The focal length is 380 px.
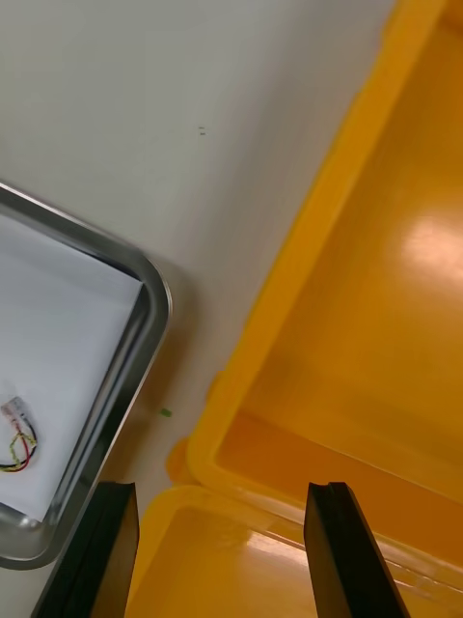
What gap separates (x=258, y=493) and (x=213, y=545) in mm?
125

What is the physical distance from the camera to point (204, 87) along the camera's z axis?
0.730ft

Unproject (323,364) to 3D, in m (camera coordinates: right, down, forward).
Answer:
(0.069, 0.038, 0.263)

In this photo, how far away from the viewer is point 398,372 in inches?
10.35

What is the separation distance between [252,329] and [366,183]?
124mm

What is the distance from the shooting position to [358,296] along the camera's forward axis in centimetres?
25.1

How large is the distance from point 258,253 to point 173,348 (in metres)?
0.087

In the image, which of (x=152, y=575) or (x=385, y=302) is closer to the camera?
(x=385, y=302)

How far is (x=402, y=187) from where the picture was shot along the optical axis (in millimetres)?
234

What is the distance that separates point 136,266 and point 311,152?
126 mm

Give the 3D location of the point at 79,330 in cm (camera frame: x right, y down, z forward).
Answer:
(-9.8, 1.5, 26.0)

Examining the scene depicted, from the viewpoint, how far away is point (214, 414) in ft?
0.661

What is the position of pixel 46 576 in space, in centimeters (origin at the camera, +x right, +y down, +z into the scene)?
(-15.0, 22.7, 31.9)

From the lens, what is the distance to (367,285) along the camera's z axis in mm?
249

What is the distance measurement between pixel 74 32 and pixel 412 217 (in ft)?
0.755

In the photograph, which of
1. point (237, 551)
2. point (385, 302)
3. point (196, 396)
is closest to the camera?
point (385, 302)

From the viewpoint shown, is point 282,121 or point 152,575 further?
point 152,575

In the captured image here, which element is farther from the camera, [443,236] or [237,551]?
[237,551]

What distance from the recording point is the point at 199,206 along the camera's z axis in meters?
0.240

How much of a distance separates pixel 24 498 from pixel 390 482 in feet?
0.915

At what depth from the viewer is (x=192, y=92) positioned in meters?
0.223

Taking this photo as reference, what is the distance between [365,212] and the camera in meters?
0.238

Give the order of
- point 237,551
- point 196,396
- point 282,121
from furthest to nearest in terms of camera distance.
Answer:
point 237,551
point 196,396
point 282,121
